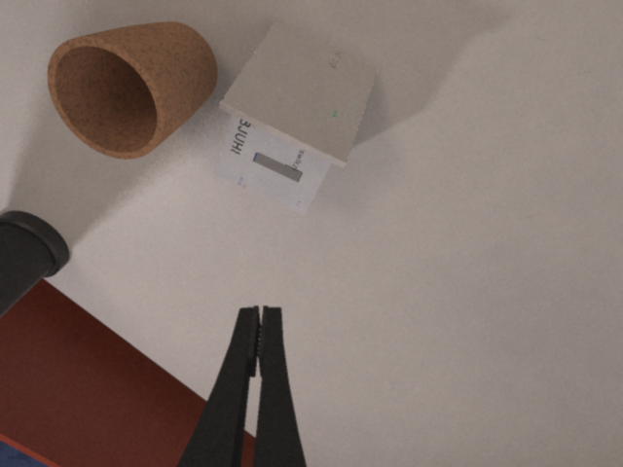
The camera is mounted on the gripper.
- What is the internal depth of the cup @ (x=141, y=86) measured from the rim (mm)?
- 99 millimeters
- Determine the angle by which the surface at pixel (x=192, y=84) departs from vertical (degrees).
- 2°
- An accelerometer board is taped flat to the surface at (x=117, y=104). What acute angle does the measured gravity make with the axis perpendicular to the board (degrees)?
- 88°
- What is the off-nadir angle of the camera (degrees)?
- 36°
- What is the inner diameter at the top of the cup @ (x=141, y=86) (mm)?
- 65 millimeters
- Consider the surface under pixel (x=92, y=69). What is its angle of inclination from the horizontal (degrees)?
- 89°
